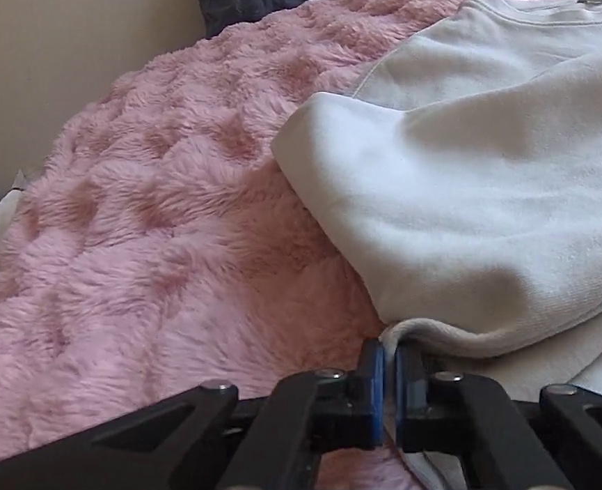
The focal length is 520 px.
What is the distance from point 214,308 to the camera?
0.239 metres

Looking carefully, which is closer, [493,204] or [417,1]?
[493,204]

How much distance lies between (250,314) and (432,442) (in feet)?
0.457

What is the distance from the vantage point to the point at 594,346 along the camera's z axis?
0.439 ft

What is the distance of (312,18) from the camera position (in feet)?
2.317

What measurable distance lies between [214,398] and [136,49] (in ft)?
5.480

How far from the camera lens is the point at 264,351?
0.206m

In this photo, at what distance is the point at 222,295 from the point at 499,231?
13.4 cm

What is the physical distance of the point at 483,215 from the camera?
18.0 cm

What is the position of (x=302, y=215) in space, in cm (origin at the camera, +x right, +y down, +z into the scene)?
(0.1, -1.5, 26.8)

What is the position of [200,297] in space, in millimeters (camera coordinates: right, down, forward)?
(-49, 25, 251)

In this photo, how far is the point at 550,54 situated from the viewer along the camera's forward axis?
28.5cm

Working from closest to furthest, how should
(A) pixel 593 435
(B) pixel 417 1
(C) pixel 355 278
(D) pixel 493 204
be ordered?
(A) pixel 593 435, (D) pixel 493 204, (C) pixel 355 278, (B) pixel 417 1

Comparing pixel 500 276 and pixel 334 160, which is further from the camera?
pixel 334 160

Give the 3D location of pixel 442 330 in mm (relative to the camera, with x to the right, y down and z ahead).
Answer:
(40, 25, 145)

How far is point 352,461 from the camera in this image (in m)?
0.148

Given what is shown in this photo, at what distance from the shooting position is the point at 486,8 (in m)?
0.341

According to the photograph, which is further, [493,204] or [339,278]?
[339,278]

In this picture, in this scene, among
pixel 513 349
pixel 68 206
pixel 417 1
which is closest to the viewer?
pixel 513 349

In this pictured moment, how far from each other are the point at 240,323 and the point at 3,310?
0.184 metres

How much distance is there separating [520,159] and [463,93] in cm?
10.0

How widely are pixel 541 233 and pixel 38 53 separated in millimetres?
1770

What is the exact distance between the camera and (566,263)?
0.141 metres
